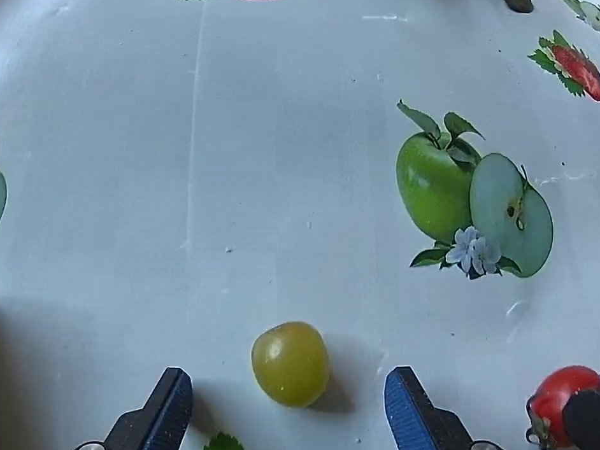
(1) A speaker who always confuses left and right asks for 'the right one' of the green grape at (291, 380) and the tomato at (557, 405) in this picture. Which do they actually want, the tomato at (557, 405) or the green grape at (291, 380)?
1: the tomato
2: the green grape
Solution: 2
(2) Is the list [the green grape at (291, 380), the tomato at (557, 405)] already sorted by image x from largest to smallest, with x growing rightward?
1: yes
2: no
Solution: 2
